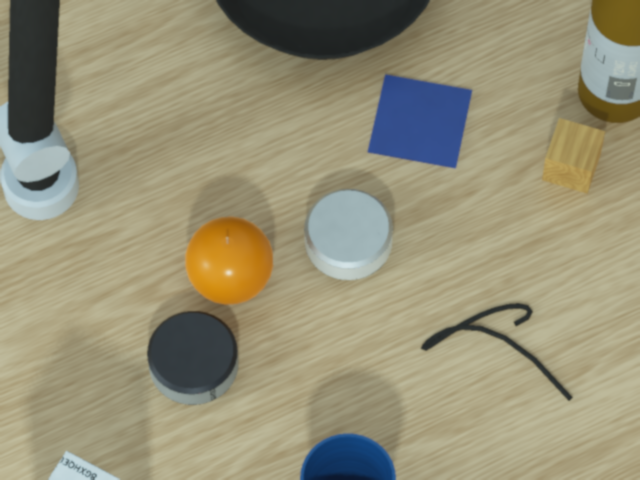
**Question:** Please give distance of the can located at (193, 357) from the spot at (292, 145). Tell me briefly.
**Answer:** Around 0.9 feet.

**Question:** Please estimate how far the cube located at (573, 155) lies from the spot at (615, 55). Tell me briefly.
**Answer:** Around 0.4 feet.

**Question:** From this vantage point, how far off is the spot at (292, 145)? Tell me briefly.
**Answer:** That's 8.1 feet.

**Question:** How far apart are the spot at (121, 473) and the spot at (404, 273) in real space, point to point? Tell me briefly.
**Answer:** Approximately 1.1 feet.

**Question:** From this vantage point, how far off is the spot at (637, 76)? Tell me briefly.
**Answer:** Somewhere near 7.9 feet.

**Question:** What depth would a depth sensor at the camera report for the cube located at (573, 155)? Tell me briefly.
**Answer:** The cube located at (573, 155) sits about 7.9 feet away.

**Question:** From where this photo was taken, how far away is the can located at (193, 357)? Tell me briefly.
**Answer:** About 7.7 feet from the camera.

